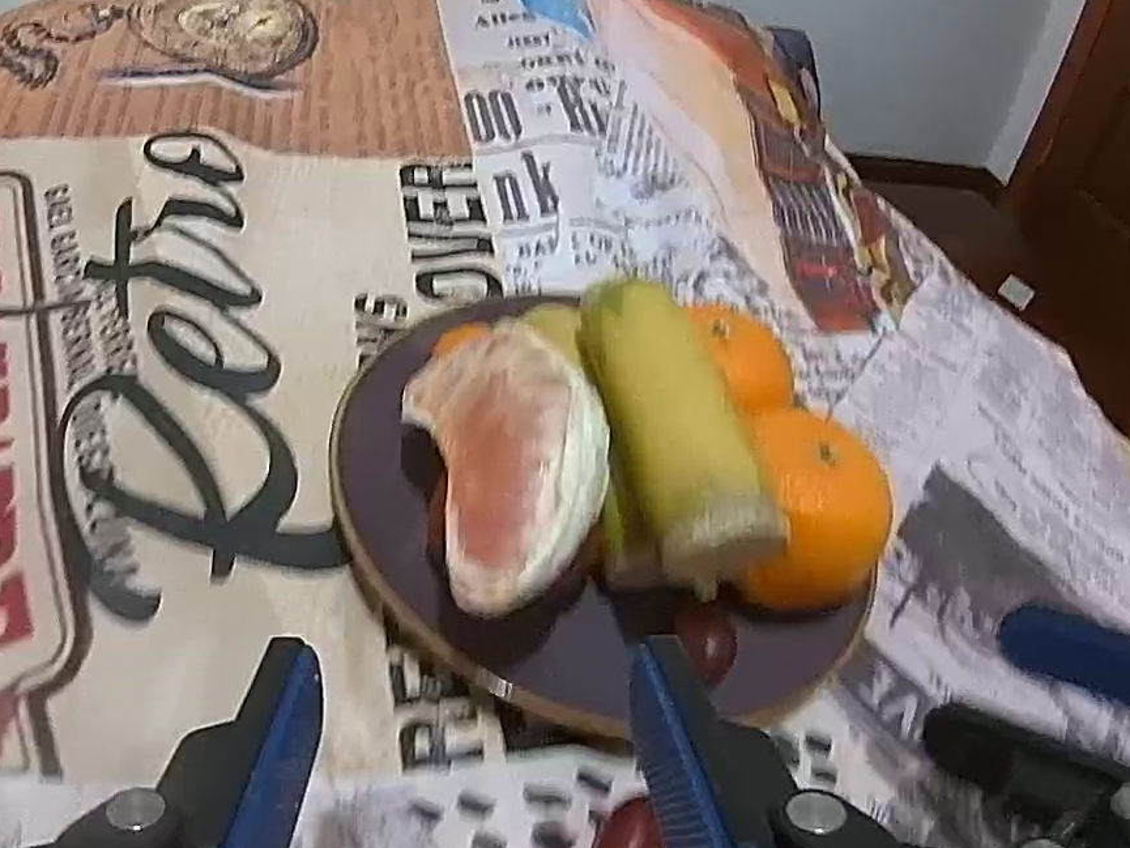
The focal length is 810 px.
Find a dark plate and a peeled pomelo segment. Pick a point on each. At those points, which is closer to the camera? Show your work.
Dark plate: at (561, 663), depth: about 22.8 cm
Peeled pomelo segment: at (517, 427), depth: about 20.7 cm
Compare the depths: 20.7 < 22.8
Closer to the camera: peeled pomelo segment
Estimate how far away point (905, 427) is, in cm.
32.8
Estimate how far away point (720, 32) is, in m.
0.547
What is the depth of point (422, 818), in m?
0.200
